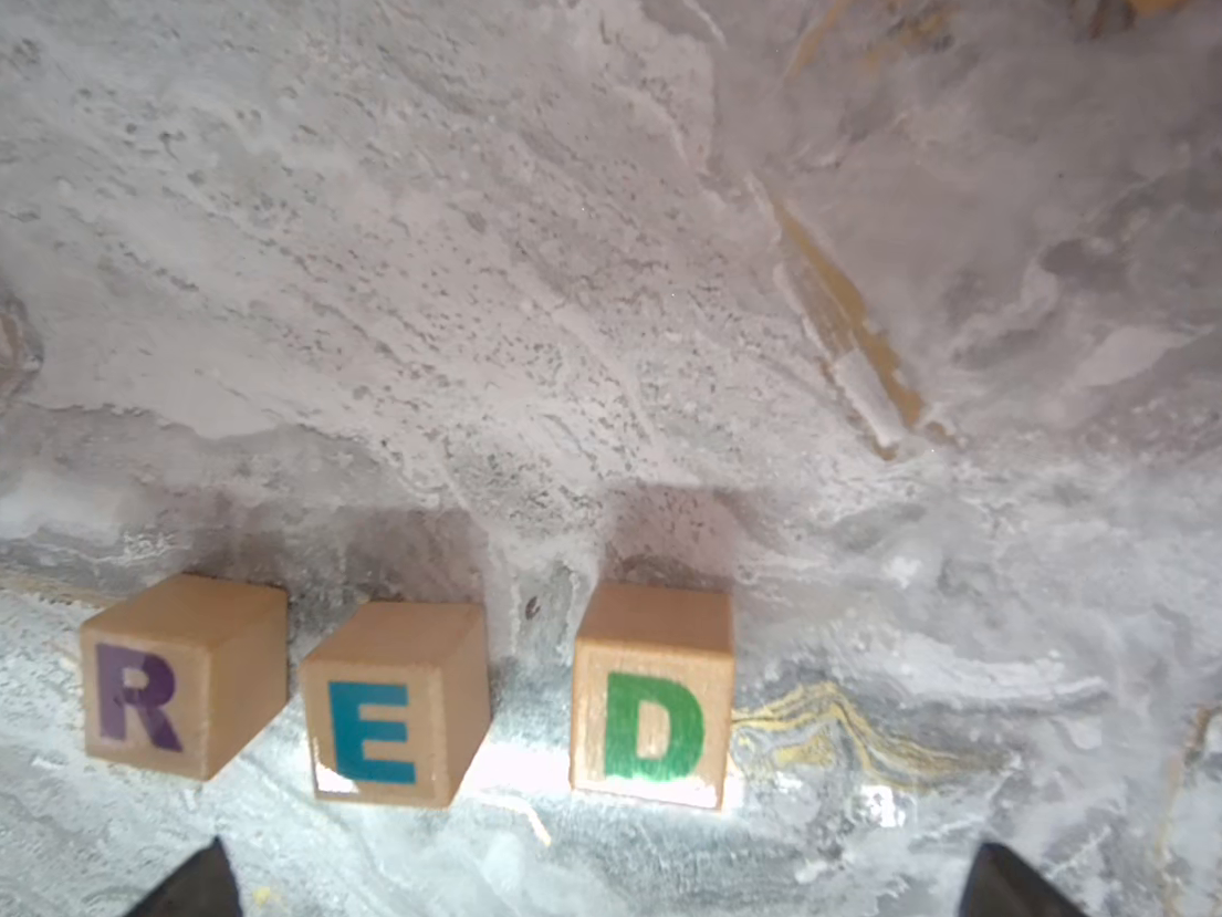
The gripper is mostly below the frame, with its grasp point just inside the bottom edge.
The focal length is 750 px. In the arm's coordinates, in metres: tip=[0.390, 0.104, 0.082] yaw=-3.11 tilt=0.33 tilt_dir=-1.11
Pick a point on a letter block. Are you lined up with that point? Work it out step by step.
Letter block: at (658, 637)
Spot straight below the gripper: (625, 721)
Gap right in the picture ≈ 0.005 m
Gap up in the picture ≈ 0.014 m
Picture right, in the arm's axes = (cos(yaw), sin(yaw)) = (cos(-3.11), sin(-3.11)) = (-1.000, -0.032)
Picture up, in the arm's axes = (-sin(yaw), cos(yaw)) = (0.032, -1.000)
Move = gap right × picture right + gap up × picture up = 0.005 × (-1.000, -0.032) + 0.014 × (0.032, -1.000) = (-0.005, -0.014) m
New position = tip + move = (0.390, 0.104) + (-0.005, -0.014) = (0.385, 0.090) m
Length of the move = √((-0.005)² + (-0.014)²) = 0.015 m
Lined up (within 0.02 m)? 0.015 < 0.02, so yes
